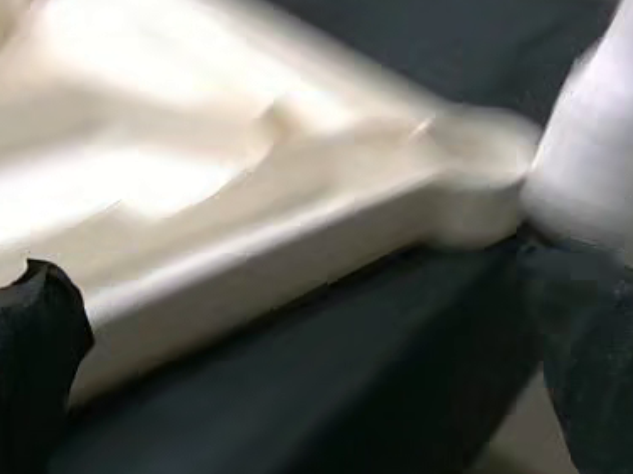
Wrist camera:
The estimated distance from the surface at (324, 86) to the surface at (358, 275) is 12.6 cm.
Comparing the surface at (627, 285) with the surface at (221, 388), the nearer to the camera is the surface at (627, 285).
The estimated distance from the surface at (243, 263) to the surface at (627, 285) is 17.6 cm.
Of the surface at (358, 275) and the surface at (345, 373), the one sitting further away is the surface at (358, 275).
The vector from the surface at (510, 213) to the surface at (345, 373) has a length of 11.0 cm.
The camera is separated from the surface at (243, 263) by 24.9 cm.
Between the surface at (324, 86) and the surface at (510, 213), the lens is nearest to the surface at (510, 213).
